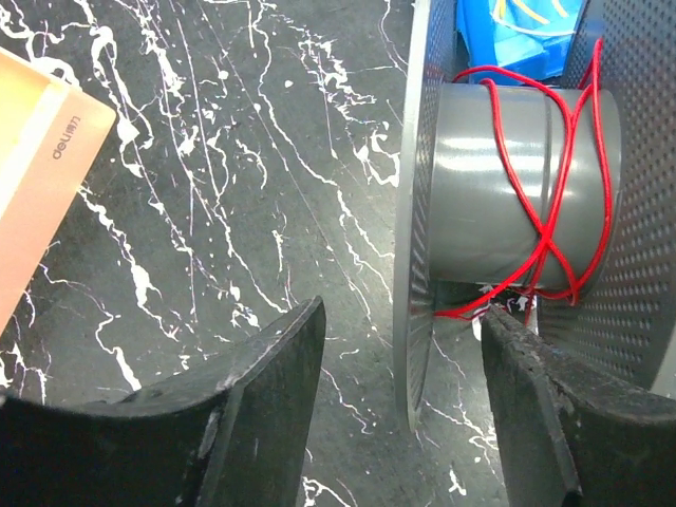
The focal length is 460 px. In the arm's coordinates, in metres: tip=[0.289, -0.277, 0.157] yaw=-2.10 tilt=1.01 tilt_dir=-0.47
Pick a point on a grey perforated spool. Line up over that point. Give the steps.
Grey perforated spool: at (485, 190)
Spot straight below the gripper: (399, 312)
Gap right in the image ≈ 0.029 m
Gap up in the image ≈ 0.040 m
Image right, in the arm's axes = (cos(yaw), sin(yaw)) = (cos(-2.10), sin(-2.10)) = (-0.505, -0.863)
Image up, in the arm's axes = (-sin(yaw), cos(yaw)) = (0.863, -0.505)
Move = gap right × image right + gap up × image up = 0.029 × (-0.505, -0.863) + 0.040 × (0.863, -0.505) = (0.020, -0.045) m
New position = tip + move = (0.289, -0.277) + (0.020, -0.045) = (0.309, -0.322) m
Length of the move = √(0.020² + (-0.045)²) = 0.049 m
Lined up before moving (within 0.02 m)? 0.049 ≥ 0.02, so no
